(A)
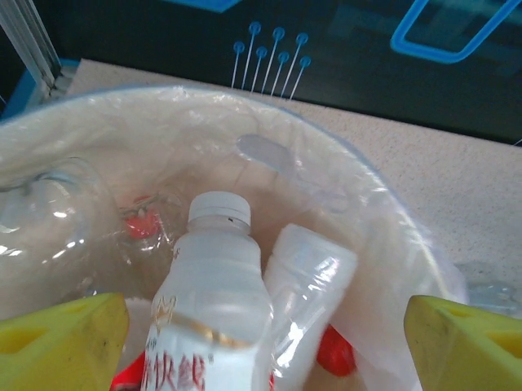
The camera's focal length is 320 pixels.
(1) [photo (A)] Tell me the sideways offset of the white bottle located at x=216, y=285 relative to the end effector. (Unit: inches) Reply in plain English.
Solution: 1.0 inches left.
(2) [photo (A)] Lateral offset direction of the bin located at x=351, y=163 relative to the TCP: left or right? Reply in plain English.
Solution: From what I can see, right.
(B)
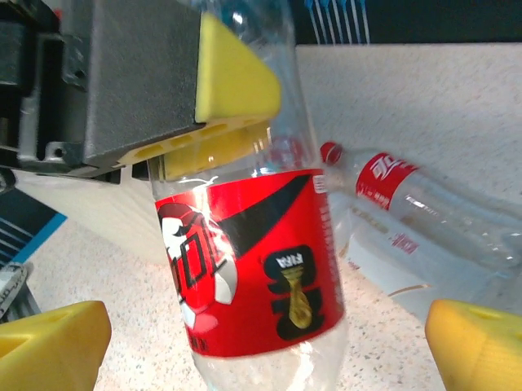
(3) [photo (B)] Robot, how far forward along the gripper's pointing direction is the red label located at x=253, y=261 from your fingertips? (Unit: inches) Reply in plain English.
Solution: About 1.1 inches along the axis.
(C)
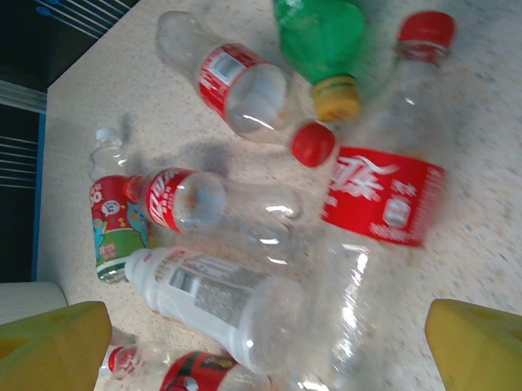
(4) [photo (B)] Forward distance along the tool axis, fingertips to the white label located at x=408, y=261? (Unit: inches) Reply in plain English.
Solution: Roughly 5.8 inches.
